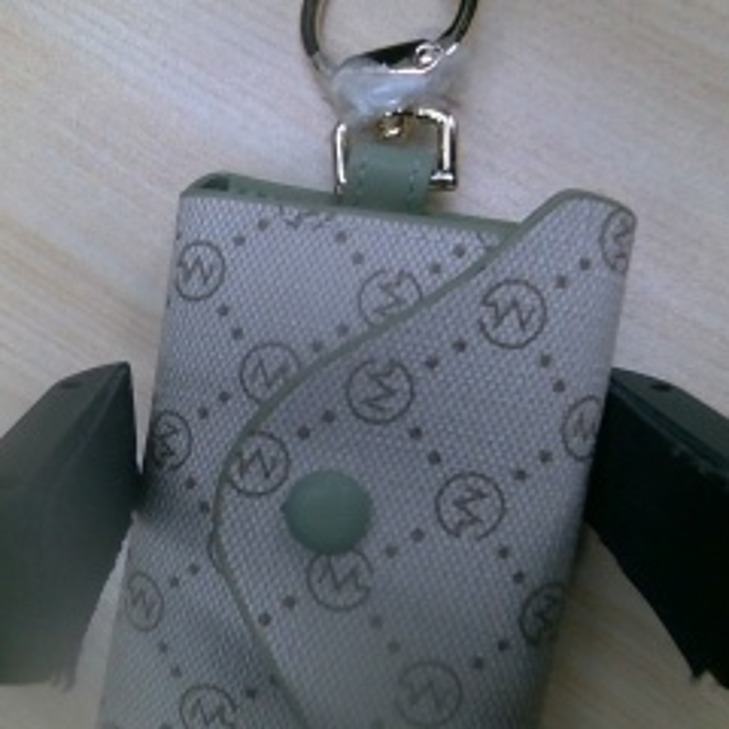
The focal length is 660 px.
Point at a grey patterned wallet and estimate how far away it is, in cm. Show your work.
Position in the image: (384, 356)
Opposite edges: (148, 429), (580, 497)
Apparent size = √((580 - 148)² + (497 - 429)²) = 437 px
True size ≈ 5.8 cm
Depth = focal length · true size / apparent size = 660 · 5.8 / 437 = 8.8 cm
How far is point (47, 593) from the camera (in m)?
0.067
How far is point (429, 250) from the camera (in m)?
0.086
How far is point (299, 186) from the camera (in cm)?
11.0
